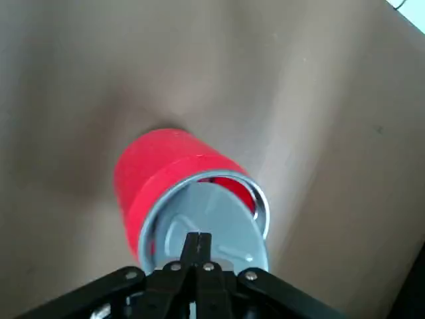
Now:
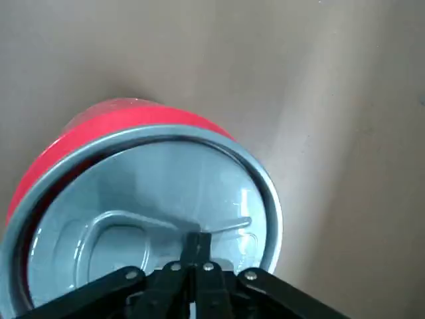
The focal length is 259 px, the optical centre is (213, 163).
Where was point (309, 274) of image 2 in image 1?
[285, 257]
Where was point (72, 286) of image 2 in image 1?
[169, 244]
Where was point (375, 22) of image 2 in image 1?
[345, 73]
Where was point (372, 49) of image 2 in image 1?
[342, 92]
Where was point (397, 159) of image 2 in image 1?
[357, 172]
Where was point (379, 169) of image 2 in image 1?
[343, 180]
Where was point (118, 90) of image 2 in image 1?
[163, 121]
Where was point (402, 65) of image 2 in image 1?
[364, 103]
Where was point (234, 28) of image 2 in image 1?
[244, 79]
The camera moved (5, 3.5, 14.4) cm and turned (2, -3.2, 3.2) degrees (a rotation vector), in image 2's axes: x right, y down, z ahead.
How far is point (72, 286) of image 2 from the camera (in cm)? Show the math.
Match in image 1: (169, 244)
Lens distortion: small
With the camera's turn undone = (169, 244) rotated by (-2, 3.2, -3.2) degrees = (188, 255)
Parallax in x = 188 - 72 = 116 px
Pixels from centre = 188 - 213 = -25 px
Depth = (focal length * move right - pixels from centre * move ahead) / parallax = (259 * 5 - (-25) * 14.4) / 116 = (1295 - (-360)) / 116 = 1655 / 116 = 14.3 cm
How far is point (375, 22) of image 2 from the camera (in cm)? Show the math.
Match in image 1: (345, 73)
Lens distortion: small
With the camera's turn undone = (345, 73) rotated by (-2, 3.2, -3.2) degrees = (357, 73)
Parallax in y = 73 - 22 = 51 px
Pixels from centre = 73 - 163 = -90 px
Depth = (focal length * move down - pixels from centre * move ahead) / parallax = (259 * 3.5 - (-90) * 14.4) / 51 = (906.5 - (-1296)) / 51 = 2202.5 / 51 = 43.2 cm
